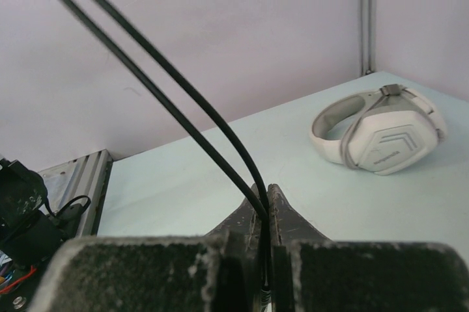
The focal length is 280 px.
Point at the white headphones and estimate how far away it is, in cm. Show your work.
Location: (395, 131)
Edges: (321, 155), (436, 107)
Size in pixels = √((436 - 321)² + (155 - 107)²) = 125 px
Real size ≈ 17.5 cm
Distance from the camera = focal length · real size / size in pixels = 280 · 17.5 / 125 = 39.2 cm
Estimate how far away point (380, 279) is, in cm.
3.1
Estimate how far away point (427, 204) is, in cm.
36.0
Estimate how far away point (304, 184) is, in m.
0.441
